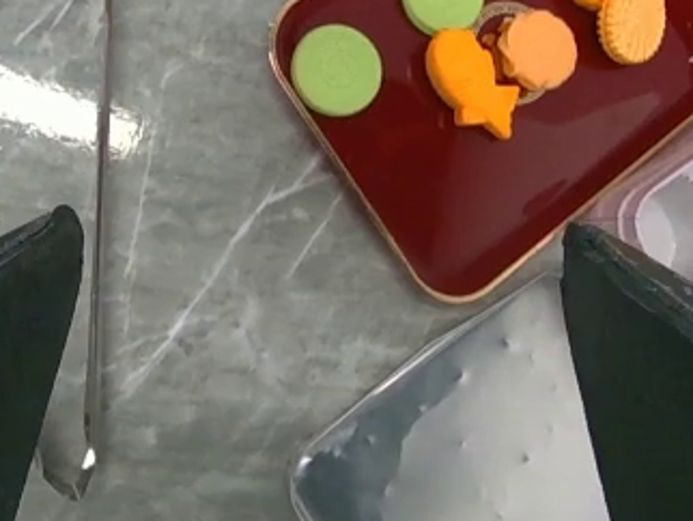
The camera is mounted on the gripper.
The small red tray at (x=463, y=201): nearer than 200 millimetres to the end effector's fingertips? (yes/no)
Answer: No
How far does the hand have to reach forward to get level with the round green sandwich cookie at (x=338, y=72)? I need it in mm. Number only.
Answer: 200
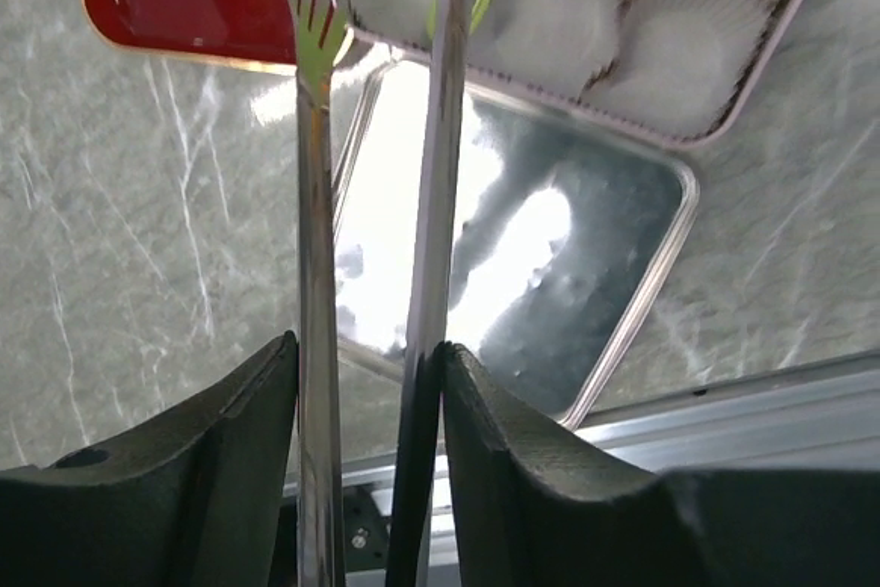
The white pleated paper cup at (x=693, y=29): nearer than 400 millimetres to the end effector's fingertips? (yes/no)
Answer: Yes
